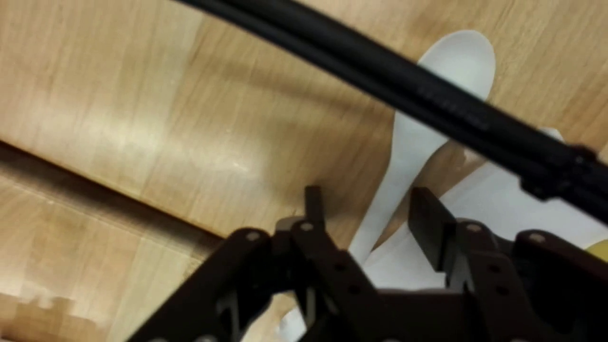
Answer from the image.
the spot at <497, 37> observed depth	15cm
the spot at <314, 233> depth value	12cm
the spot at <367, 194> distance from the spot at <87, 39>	15cm
